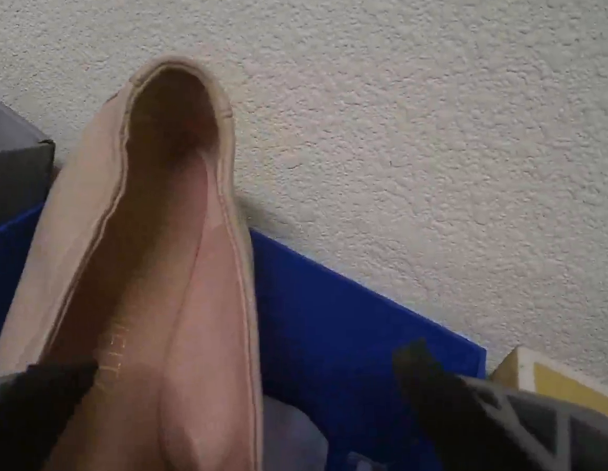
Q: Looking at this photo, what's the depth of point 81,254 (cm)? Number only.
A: 12.7
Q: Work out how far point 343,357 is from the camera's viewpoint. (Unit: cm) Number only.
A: 20.6
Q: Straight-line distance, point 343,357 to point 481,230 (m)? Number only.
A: 0.084
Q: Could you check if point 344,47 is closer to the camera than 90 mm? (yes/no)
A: no
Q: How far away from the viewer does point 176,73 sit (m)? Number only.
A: 0.138
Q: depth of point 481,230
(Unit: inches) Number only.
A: 9.1
